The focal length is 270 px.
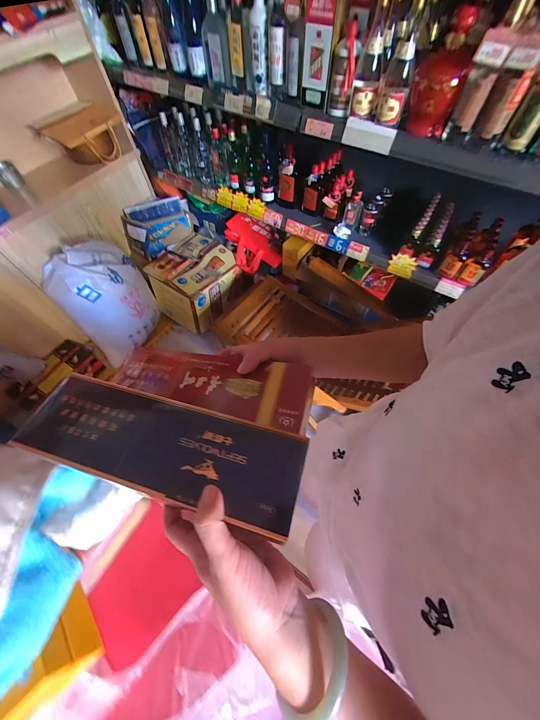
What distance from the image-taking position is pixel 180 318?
163.1 cm

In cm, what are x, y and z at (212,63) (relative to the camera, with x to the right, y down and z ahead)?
(-21.2, -110.0, 101.1)

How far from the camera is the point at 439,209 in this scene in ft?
3.494

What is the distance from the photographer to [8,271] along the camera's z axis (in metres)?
1.234

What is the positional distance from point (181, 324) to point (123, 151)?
89.6 centimetres

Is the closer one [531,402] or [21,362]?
[531,402]

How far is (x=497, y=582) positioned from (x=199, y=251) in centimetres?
171.8

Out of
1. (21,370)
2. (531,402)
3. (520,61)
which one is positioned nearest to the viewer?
(531,402)

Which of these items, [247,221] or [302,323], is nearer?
[302,323]

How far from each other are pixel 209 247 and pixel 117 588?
1.506 metres

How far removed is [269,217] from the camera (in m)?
1.297

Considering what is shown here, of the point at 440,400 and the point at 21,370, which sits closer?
the point at 440,400

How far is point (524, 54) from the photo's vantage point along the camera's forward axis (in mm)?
612

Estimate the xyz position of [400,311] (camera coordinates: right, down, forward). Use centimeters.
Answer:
(64.9, -24.2, 135.0)

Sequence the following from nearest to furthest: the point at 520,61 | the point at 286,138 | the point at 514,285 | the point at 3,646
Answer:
1. the point at 514,285
2. the point at 3,646
3. the point at 520,61
4. the point at 286,138

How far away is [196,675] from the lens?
17.92 inches

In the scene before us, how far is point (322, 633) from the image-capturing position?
217 millimetres

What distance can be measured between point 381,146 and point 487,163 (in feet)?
0.965

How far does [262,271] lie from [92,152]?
954 millimetres

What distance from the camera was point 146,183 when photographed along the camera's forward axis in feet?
5.150

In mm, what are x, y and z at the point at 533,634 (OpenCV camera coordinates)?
(142, 148, 147)

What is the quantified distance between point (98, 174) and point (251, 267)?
33.96 inches

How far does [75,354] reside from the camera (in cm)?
152.2
